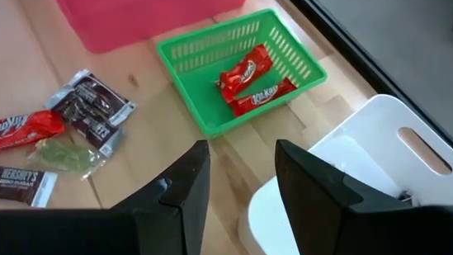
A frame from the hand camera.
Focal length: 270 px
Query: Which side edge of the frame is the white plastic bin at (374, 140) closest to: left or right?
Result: right
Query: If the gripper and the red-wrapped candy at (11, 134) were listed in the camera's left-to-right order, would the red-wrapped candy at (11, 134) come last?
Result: no
